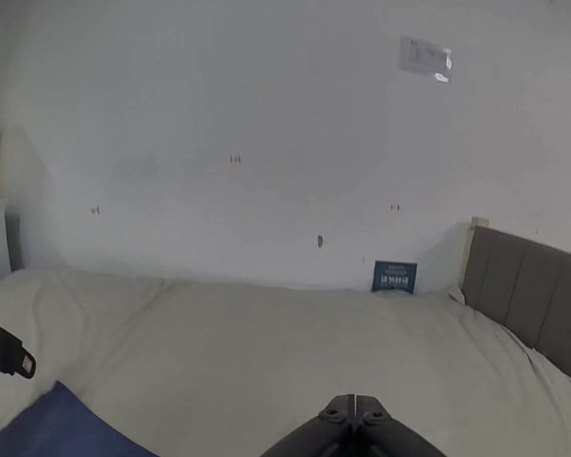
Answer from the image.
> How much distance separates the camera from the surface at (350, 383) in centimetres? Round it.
~49cm
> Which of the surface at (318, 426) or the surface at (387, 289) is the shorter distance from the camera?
the surface at (318, 426)
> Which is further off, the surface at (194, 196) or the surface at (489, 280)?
the surface at (194, 196)
